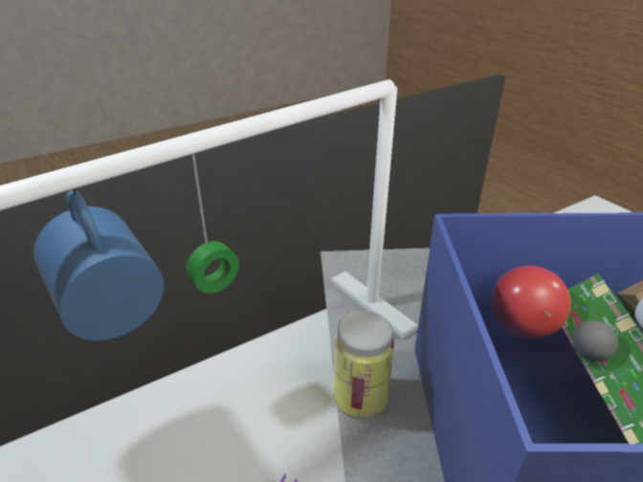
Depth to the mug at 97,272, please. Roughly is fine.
~414 mm.

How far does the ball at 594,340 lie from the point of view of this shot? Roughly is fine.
~502 mm.

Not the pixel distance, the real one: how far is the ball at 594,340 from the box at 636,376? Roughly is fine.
~46 mm.

